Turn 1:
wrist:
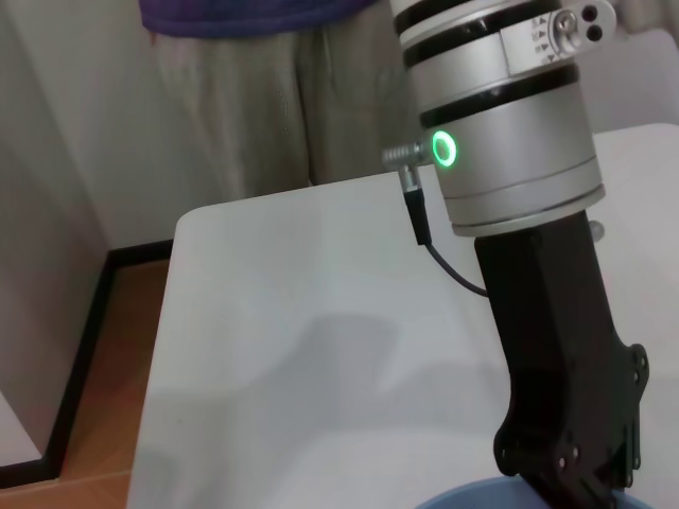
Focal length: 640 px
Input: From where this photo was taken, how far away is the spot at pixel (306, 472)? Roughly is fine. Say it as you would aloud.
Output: Forty-one centimetres.
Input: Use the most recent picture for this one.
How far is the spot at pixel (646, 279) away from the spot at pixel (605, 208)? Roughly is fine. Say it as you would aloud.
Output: Eleven centimetres.
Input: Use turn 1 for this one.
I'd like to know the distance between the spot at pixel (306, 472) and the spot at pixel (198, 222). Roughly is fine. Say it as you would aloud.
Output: Thirty-five centimetres.
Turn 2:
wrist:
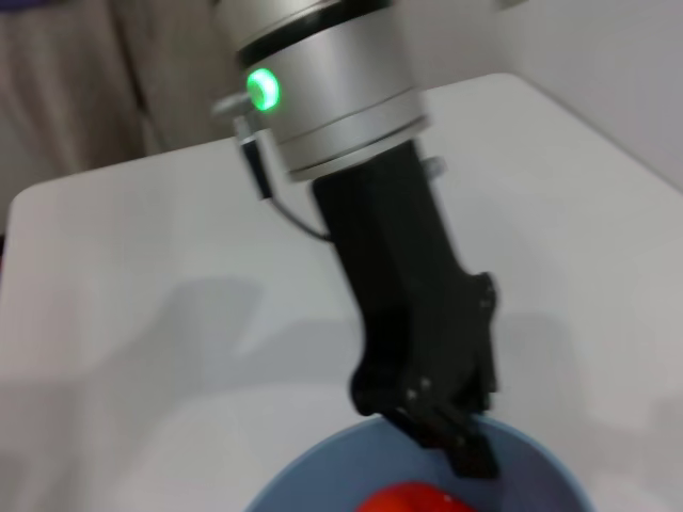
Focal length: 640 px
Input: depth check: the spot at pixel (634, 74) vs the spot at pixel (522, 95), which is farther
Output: The spot at pixel (522, 95).
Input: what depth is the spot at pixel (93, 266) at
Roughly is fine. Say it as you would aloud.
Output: Fifty-six centimetres.
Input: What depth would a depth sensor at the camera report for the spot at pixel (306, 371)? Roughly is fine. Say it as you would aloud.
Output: Forty-four centimetres.
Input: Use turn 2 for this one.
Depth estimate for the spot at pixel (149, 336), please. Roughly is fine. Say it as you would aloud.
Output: Forty-eight centimetres.
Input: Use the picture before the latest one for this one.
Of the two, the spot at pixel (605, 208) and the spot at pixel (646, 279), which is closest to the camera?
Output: The spot at pixel (646, 279).
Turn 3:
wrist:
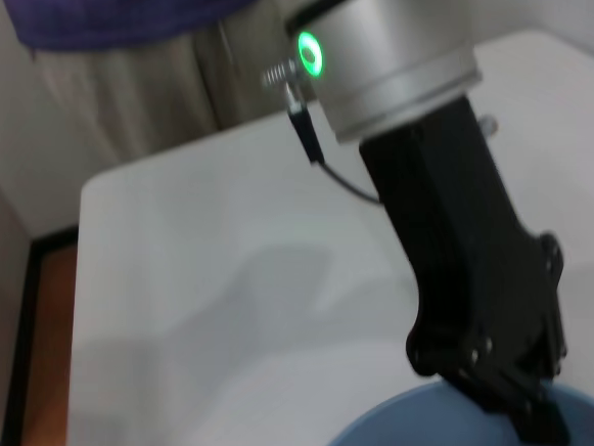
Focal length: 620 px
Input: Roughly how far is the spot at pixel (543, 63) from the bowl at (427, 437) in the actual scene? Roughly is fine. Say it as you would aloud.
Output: Fifty centimetres.
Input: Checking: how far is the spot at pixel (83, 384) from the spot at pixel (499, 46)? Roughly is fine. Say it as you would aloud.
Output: Fifty-eight centimetres.
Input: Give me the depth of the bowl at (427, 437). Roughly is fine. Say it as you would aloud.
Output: Thirty-two centimetres.
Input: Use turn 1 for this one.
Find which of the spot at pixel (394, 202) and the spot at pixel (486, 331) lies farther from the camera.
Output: The spot at pixel (394, 202).
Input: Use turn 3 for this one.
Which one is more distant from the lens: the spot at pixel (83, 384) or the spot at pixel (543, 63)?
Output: The spot at pixel (543, 63).
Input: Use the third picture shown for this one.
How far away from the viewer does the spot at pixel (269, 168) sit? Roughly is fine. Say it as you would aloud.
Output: Sixty-four centimetres.
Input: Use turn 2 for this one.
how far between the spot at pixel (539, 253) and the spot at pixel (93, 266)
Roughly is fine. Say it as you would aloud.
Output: Thirty-seven centimetres.
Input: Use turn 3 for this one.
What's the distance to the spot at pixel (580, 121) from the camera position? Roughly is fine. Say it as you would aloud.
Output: Fifty-eight centimetres.
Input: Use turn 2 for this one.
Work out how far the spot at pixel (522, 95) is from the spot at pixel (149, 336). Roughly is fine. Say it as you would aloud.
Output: Forty-eight centimetres.
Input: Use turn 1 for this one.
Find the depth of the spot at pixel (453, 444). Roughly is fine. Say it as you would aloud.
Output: Forty-two centimetres.
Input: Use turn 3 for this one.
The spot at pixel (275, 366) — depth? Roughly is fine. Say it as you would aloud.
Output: Forty-three centimetres.
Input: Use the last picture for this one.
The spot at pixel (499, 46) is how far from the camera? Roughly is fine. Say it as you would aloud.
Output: Seventy-three centimetres.
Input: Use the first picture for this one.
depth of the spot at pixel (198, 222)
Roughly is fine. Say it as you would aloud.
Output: Sixty-eight centimetres.
